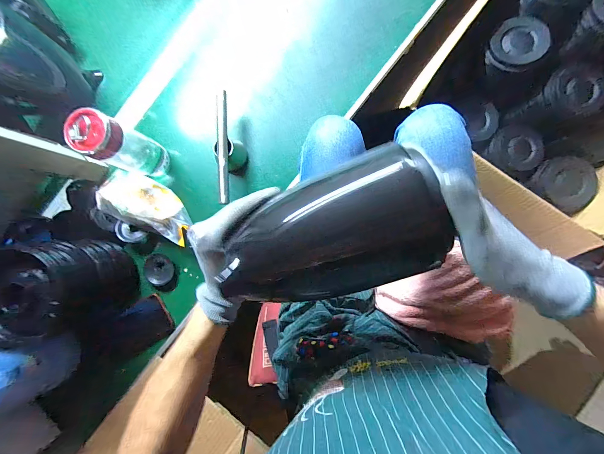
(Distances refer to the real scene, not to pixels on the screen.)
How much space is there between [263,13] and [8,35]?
0.577m

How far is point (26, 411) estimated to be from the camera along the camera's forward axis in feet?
1.643

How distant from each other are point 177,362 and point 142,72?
684 millimetres

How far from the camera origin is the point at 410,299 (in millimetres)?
446

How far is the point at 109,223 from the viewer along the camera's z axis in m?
0.540

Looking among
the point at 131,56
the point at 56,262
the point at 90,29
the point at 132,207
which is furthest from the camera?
the point at 131,56

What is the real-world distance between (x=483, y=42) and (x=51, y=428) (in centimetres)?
117.4

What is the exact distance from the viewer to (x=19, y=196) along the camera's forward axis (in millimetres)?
528

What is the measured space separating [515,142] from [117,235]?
34.99 inches

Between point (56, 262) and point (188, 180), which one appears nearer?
point (56, 262)

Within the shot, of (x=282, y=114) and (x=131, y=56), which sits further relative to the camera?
(x=131, y=56)

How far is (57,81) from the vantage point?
1.772 ft

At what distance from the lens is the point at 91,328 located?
614 millimetres

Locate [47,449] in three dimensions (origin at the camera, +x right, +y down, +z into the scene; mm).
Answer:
(-493, 430, 551)

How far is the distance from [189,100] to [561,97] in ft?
2.944

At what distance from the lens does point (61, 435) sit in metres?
0.577

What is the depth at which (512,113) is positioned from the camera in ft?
2.110

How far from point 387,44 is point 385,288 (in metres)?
0.460

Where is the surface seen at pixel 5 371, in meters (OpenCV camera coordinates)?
(-0.455, 0.222, 0.436)

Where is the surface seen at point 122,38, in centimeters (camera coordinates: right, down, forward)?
(-40.2, -42.2, 63.8)

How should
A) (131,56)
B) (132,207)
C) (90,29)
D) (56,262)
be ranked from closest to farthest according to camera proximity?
(56,262), (132,207), (90,29), (131,56)

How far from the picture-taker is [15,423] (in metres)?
0.484
